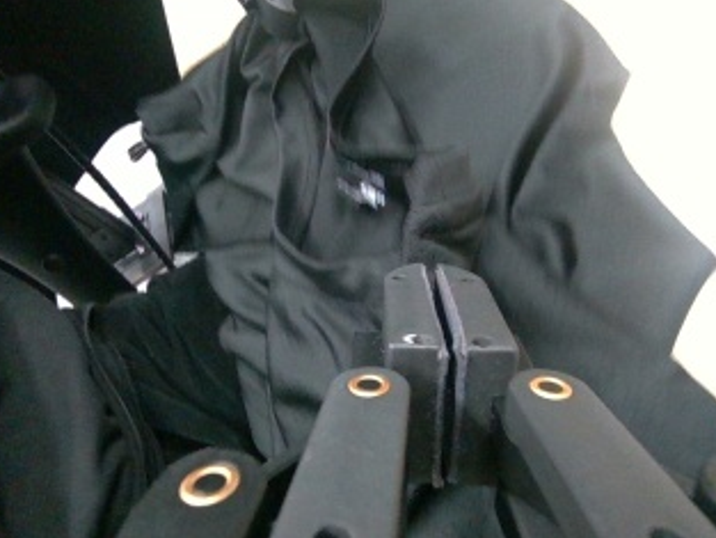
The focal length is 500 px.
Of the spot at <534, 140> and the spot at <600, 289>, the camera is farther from the spot at <534, 140>.
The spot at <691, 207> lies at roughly 152 mm from the camera.
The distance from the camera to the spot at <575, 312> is 147 mm.
